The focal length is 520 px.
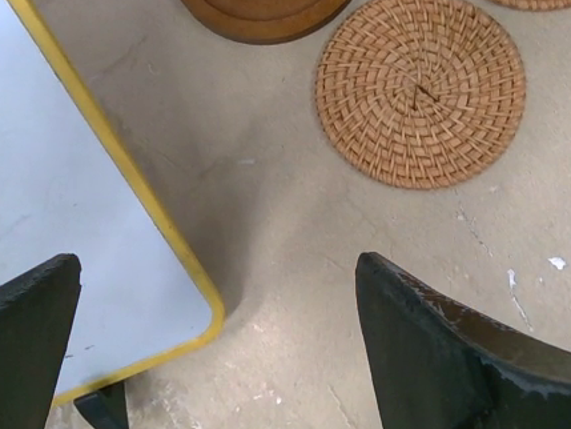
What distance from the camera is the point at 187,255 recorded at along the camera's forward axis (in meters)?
0.222

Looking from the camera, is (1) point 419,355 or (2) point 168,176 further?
(2) point 168,176

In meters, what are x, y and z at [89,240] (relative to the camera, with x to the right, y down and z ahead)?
(-0.081, 0.011, 0.211)

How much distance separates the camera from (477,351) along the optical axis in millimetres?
84

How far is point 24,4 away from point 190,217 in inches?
5.40

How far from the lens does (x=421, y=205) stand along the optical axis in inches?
10.28

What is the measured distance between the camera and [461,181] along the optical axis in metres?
0.255

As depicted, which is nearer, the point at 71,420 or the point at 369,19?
the point at 369,19

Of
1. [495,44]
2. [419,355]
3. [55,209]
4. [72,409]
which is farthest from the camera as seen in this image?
[72,409]

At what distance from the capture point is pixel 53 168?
192mm

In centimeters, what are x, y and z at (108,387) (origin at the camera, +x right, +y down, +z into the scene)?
(-8.7, 8.4, 25.3)

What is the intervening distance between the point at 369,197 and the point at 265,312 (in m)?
0.079

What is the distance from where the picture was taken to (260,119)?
0.879ft

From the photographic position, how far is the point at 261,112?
0.268 meters

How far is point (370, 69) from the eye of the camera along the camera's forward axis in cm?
25.6

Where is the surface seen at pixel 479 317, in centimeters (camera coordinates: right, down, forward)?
(3.6, 1.9, 10.1)

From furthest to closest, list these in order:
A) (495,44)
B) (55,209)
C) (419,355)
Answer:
(495,44) > (55,209) > (419,355)

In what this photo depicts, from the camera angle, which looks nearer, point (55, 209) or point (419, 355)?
point (419, 355)

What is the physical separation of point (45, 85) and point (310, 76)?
5.32 inches

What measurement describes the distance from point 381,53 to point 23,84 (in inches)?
6.55

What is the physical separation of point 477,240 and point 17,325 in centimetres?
21.4

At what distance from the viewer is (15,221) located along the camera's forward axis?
0.659ft

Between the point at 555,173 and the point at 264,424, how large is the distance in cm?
18.9
